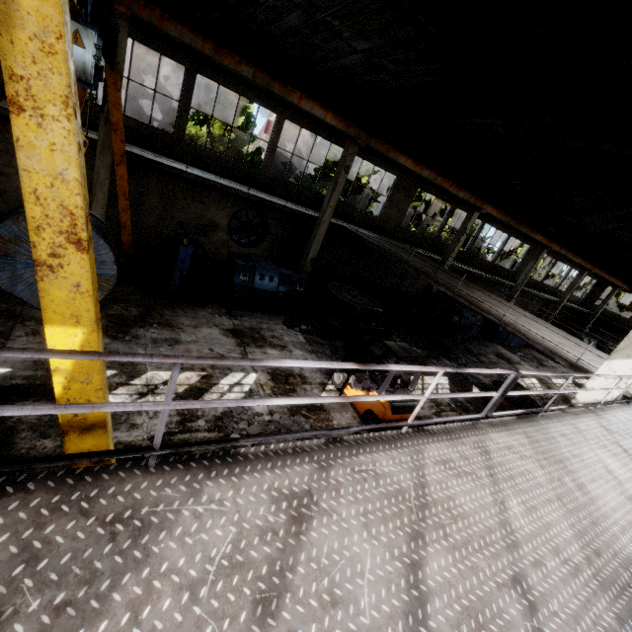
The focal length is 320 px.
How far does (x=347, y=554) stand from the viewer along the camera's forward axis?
61.7 inches

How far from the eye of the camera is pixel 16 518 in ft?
3.98

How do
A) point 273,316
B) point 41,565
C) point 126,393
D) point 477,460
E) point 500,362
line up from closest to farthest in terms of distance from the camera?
point 41,565, point 477,460, point 126,393, point 273,316, point 500,362

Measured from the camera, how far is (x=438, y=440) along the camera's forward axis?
271 cm

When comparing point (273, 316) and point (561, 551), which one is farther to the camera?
point (273, 316)

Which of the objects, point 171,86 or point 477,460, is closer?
point 477,460

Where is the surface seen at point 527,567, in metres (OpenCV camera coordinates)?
(1.28, 1.52, 1.91)

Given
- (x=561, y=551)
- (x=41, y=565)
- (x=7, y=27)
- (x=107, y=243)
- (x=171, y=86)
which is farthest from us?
(x=171, y=86)

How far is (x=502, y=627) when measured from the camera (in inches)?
60.5

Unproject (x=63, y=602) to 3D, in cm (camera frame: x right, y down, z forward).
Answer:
(-85, 97, 107)

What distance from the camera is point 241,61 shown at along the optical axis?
35.8 feet

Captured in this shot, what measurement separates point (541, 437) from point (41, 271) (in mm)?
4920

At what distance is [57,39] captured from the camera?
6.36 ft

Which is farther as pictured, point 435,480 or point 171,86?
point 171,86

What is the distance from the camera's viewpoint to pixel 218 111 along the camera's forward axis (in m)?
20.5

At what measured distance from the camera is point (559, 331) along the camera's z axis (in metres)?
11.8

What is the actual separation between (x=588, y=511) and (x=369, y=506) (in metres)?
2.15

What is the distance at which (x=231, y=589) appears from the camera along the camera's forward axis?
1.27 m

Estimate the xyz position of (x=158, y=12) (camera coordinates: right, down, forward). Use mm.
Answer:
(-4720, -9099, 9469)

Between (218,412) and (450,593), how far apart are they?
265 inches

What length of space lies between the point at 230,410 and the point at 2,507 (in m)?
6.76

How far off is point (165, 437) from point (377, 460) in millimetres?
5645

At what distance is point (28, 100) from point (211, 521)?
106 inches
